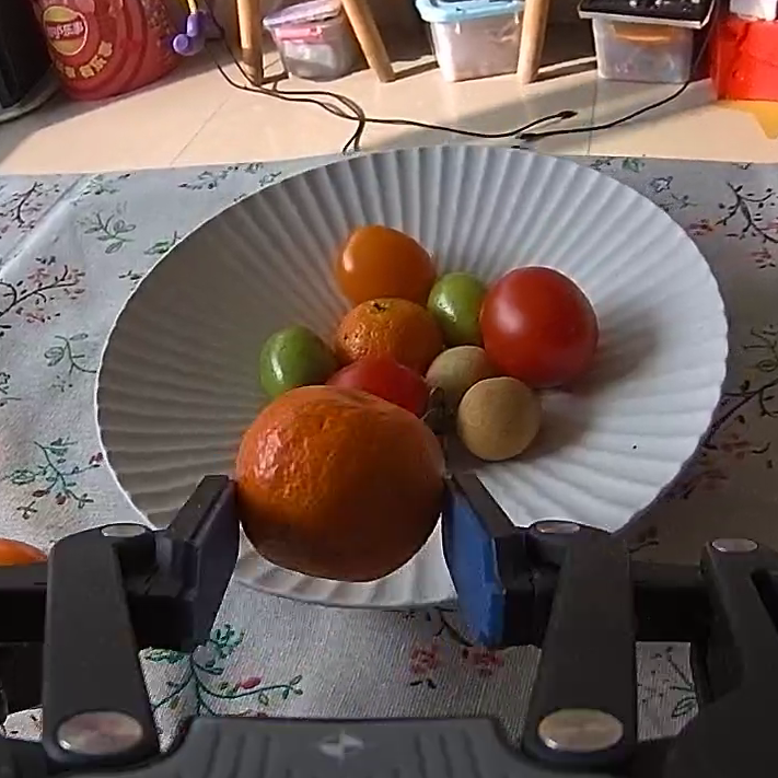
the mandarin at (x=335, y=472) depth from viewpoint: 12.7cm.
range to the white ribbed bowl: 27.5cm.
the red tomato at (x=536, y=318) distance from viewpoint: 24.2cm.
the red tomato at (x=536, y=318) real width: 3.6cm.
